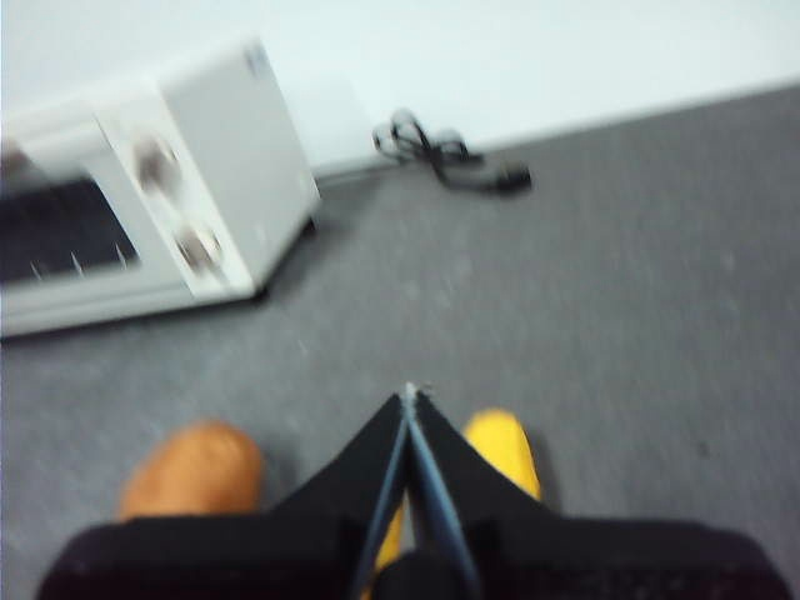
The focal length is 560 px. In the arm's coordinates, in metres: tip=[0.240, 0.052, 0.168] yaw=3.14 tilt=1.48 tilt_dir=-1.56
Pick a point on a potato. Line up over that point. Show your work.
Potato: pixel (195, 470)
Going straight down, the gripper lands: below the picture
Error right in the picture ~ -0.133 m
Error up in the picture ~ 0.113 m
Picture right, in the arm's axes = (cos(yaw), sin(yaw)) = (cos(3.14), sin(3.14)) = (-1.000, 0.002)
Picture up, in the arm's axes = (-sin(yaw), cos(yaw)) = (-0.002, -1.000)
Move = error right * picture right + error up * picture up = -0.133 * (-1.000, 0.002) + 0.113 * (-0.002, -1.000) = (0.133, -0.113) m
Goal = tip + move = (0.240, 0.052) + (0.133, -0.113) = (0.373, -0.061) m
Distance to move = sqrt(0.133**2 + (-0.113)**2) = 0.175 m
Lined up already (within 0.02 m)? 0.175 >= 0.02, so no
